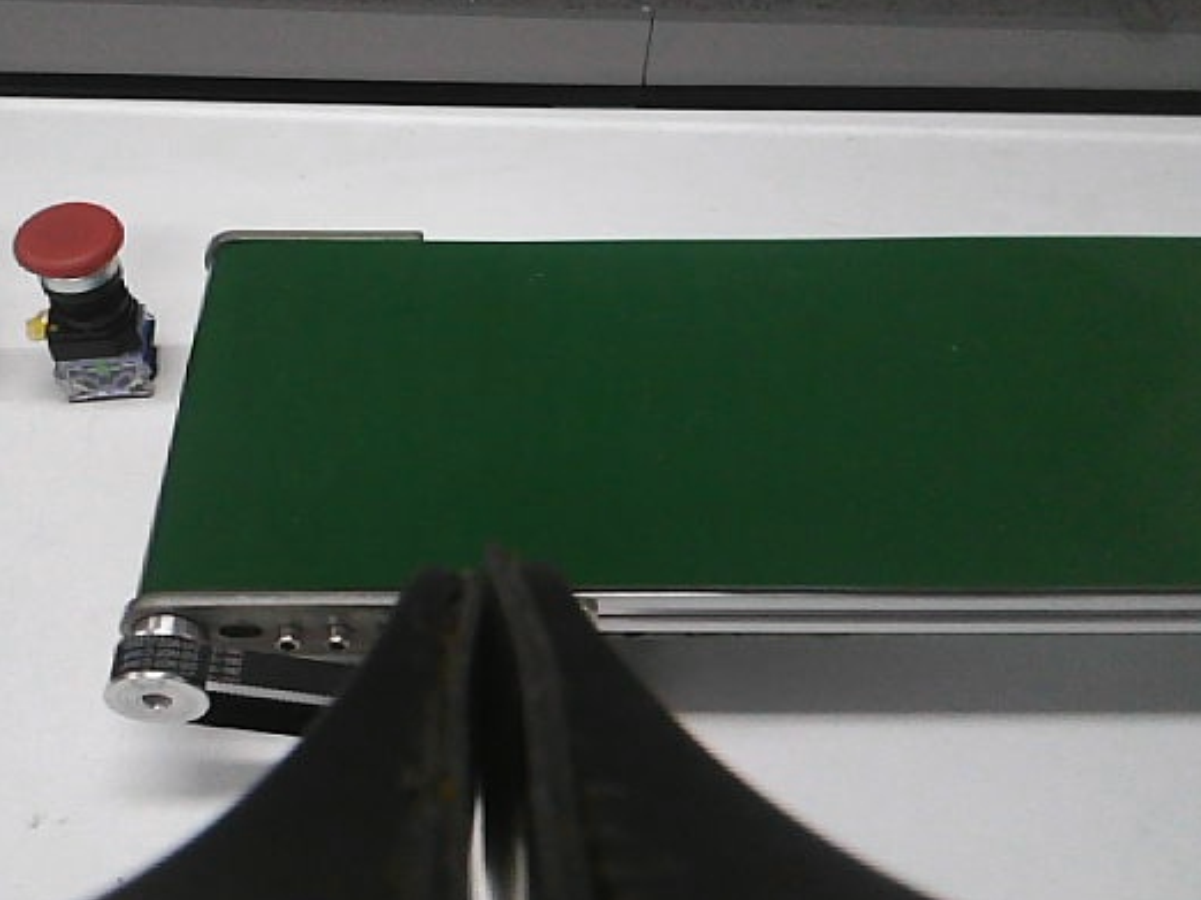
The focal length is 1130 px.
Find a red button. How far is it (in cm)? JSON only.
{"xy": [72, 238], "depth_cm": 41.0}
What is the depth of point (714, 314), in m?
0.40
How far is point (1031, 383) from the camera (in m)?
0.37
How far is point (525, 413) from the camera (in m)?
0.36
